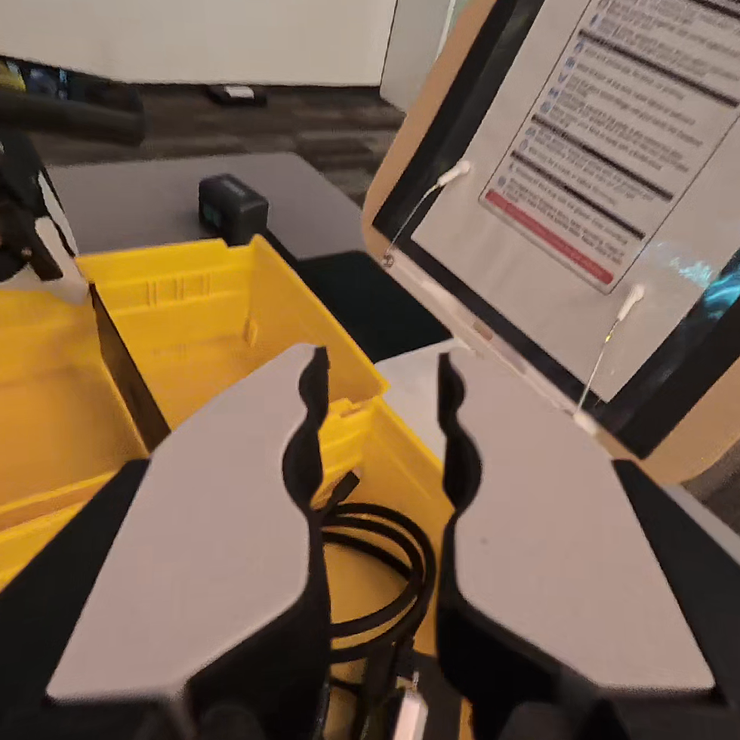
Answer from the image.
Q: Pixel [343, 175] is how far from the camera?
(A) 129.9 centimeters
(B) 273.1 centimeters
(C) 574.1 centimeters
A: (B)
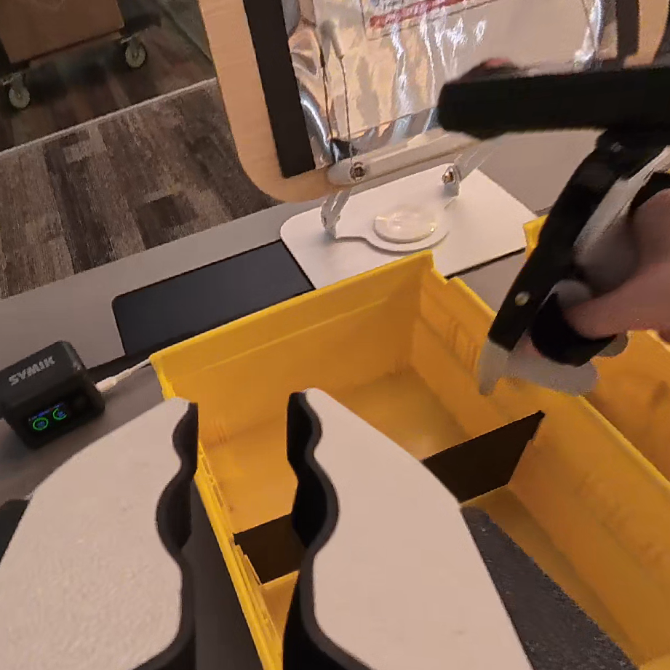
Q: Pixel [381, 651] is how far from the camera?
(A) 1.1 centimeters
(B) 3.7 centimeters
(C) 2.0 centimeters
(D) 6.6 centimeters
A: (D)
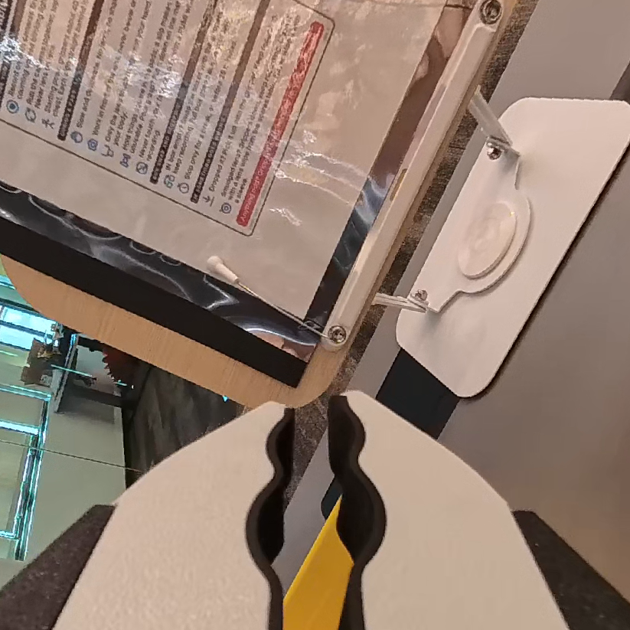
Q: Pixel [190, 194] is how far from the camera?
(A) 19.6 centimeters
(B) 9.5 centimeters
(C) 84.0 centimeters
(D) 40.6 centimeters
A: (D)
